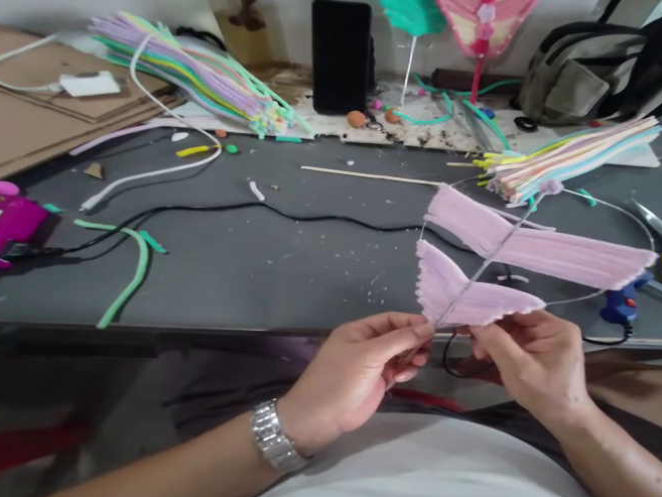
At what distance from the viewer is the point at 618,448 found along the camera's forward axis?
16.9 centimetres

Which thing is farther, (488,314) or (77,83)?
(77,83)

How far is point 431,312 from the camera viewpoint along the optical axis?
24.2cm

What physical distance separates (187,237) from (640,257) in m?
0.41

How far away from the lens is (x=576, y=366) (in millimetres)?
184

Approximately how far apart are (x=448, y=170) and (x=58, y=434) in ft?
4.02

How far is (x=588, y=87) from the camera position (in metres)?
0.41

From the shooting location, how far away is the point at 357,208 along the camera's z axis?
0.41 metres

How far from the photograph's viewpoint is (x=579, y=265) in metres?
0.17

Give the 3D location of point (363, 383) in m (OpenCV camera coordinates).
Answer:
(0.023, 0.123, 0.216)

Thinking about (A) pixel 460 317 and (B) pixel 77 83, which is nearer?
(A) pixel 460 317

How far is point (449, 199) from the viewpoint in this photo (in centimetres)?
25.7

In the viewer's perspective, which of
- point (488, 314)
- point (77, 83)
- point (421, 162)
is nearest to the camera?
point (488, 314)

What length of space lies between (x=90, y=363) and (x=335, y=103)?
92.5 centimetres

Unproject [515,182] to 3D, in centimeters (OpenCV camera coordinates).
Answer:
(23.5, -11.3, 39.1)

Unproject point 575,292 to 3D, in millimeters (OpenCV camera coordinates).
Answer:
(265, 62, 306)

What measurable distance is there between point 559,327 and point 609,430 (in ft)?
0.33

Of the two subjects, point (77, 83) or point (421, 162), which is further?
point (77, 83)

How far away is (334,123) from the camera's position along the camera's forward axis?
520mm

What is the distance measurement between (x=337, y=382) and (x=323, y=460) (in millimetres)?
91

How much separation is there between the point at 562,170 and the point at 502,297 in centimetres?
31.3

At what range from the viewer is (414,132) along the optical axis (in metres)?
0.49

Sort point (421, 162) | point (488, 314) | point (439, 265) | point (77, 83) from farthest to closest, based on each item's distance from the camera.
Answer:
point (77, 83) > point (421, 162) > point (439, 265) > point (488, 314)
